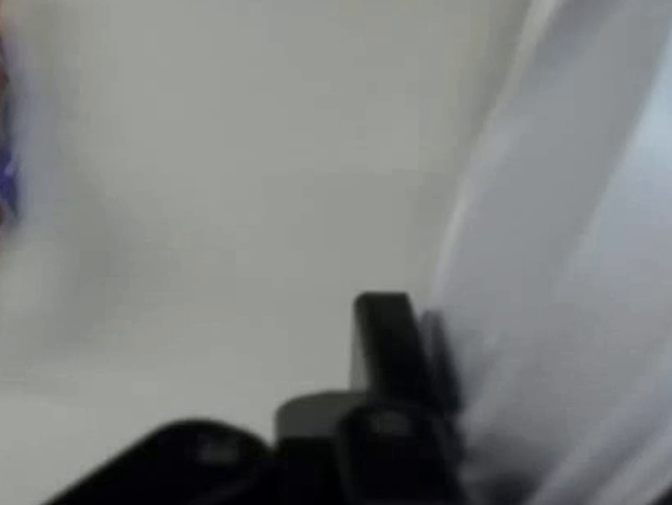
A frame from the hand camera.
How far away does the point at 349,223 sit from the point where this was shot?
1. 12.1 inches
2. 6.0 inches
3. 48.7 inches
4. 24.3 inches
1. 12.1 inches
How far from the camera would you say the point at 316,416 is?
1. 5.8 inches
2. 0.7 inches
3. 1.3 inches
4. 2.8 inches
1. 5.8 inches
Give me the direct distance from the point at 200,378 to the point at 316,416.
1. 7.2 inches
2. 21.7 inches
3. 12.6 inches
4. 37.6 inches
1. 7.2 inches
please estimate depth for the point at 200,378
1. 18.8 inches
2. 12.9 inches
2. 12.9 inches
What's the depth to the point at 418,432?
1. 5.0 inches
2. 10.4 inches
1. 5.0 inches
